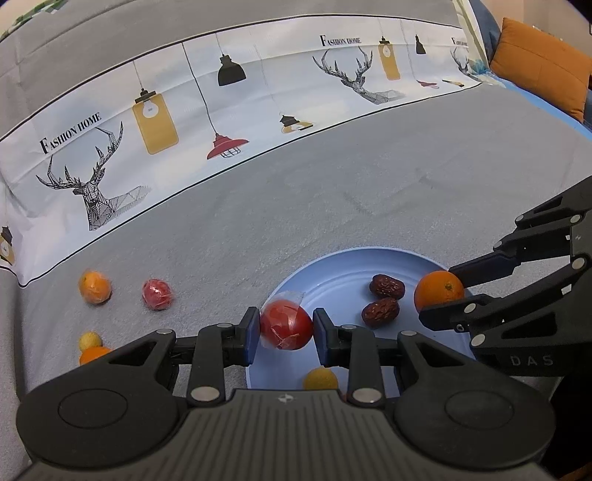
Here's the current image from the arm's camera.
How far away from the viewer does point (144, 173) sit (mm)?
Answer:
420
Please compute the straight-line distance between point (144, 173) and point (406, 161). (in mm)
Answer:
429
What's the difference between how far point (92, 107) is and how far point (450, 289) is from the camera (mm)?
Answer:
193
